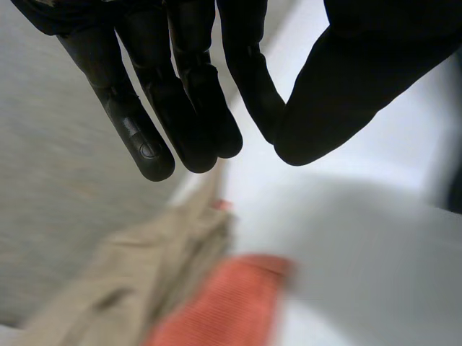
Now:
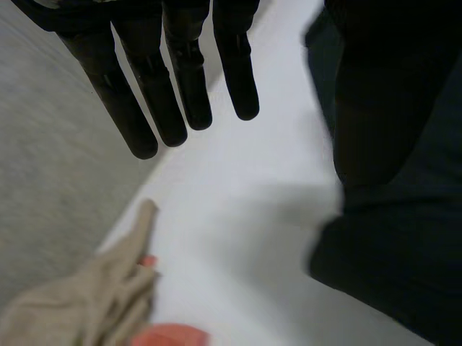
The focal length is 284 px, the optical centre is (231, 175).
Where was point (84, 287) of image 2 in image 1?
[164, 228]
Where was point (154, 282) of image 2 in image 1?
[230, 223]
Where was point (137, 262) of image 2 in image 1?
[212, 207]
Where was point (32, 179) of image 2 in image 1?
[113, 139]
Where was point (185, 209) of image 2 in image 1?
[257, 158]
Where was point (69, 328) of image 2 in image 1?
[155, 261]
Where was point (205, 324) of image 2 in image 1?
[286, 256]
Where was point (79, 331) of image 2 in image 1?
[163, 263]
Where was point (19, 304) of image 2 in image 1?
[111, 243]
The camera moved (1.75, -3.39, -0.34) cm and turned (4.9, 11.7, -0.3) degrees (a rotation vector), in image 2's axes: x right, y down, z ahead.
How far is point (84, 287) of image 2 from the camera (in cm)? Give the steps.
Same point in image 1: (164, 228)
Lens distortion: small
Corrected for the turn = (164, 228) rotated by (-4.9, -11.7, 0.3) degrees = (96, 258)
Disparity in y = 258 − 287 = -29 px
Pixels from centre = 258 − 175 = 83 px
Depth = (focal length × move down − pixels from centre × move ahead) ÷ disparity = (284 × (-3.39) − 83 × (-0.34)) ÷ (-29) = (-962.76 − (-28.22)) ÷ (-29) = -934.54 ÷ (-29) = 32.2 cm
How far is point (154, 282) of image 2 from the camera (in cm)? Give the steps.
Same point in image 1: (230, 223)
Lens distortion: small
Corrected for the turn = (230, 223) rotated by (-4.9, -11.7, 0.3) degrees = (170, 250)
Disparity in y = 250 − 282 = -32 px
Pixels from centre = 250 − 175 = 75 px
Depth = (focal length × move down − pixels from centre × move ahead) ÷ disparity = (284 × (-3.39) − 75 × (-0.34)) ÷ (-32) = (-962.76 − (-25.5)) ÷ (-32) = -937.26 ÷ (-32) = 29.3 cm
